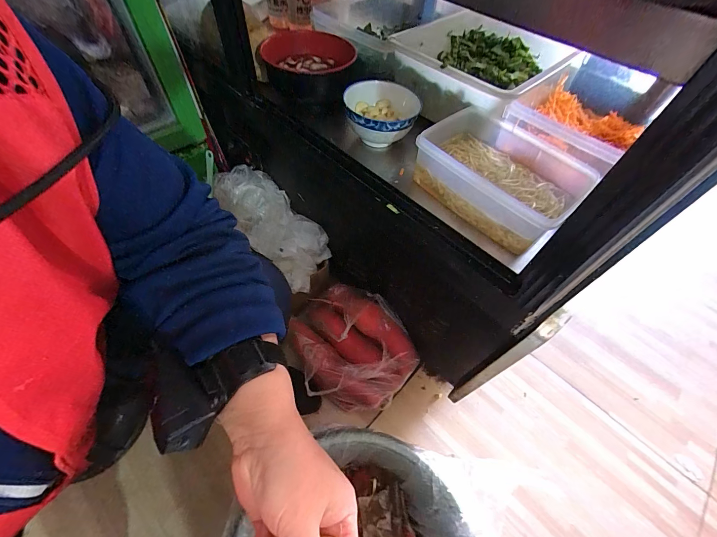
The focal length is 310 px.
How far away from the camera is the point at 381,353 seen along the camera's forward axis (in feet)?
2.063

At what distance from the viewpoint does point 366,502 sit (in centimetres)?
47.6

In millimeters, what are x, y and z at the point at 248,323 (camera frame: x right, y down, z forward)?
(-90, 44, 254)

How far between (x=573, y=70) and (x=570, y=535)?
0.885m

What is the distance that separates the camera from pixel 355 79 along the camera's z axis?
514mm

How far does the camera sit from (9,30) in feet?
0.501

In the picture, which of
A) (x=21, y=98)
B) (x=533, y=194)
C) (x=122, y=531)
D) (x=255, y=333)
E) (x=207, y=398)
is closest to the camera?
(x=21, y=98)

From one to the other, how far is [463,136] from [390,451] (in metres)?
0.481

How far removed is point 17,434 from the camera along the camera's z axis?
16.2 cm

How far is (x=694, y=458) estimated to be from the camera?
0.681m

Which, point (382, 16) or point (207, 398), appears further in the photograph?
point (382, 16)

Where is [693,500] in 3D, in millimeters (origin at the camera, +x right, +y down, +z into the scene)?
(687, 476, 641)

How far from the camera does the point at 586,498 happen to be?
634mm

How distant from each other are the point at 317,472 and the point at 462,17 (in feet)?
2.497

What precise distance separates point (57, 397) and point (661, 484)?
101.3 centimetres

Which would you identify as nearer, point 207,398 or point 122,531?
point 207,398

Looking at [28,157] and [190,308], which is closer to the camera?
[28,157]

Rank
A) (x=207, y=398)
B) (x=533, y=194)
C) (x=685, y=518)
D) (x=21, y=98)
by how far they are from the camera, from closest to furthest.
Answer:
(x=21, y=98), (x=207, y=398), (x=533, y=194), (x=685, y=518)

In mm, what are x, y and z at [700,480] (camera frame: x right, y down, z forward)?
(723, 450, 661)

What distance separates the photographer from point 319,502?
20.1 cm

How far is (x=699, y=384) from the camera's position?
0.775 m

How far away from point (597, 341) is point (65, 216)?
1.029m

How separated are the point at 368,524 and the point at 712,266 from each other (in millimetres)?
1208
